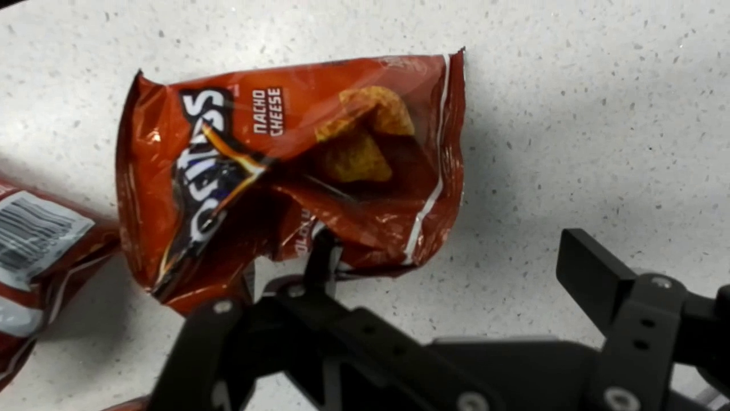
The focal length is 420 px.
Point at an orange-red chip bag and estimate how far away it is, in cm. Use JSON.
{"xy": [264, 152], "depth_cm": 13.9}
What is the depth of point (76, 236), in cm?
18.2
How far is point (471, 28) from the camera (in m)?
0.195
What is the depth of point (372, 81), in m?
0.150
